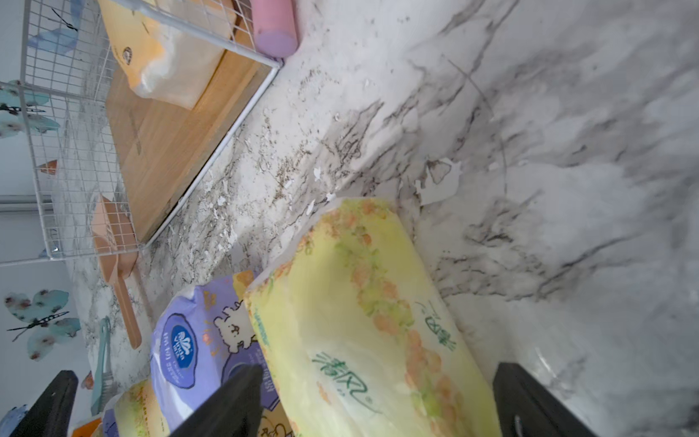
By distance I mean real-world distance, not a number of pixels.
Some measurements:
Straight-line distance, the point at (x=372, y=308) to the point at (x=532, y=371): 7.6 cm.
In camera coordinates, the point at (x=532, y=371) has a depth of 11.4 cm.
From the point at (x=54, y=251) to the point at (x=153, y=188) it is 63.9 cm.
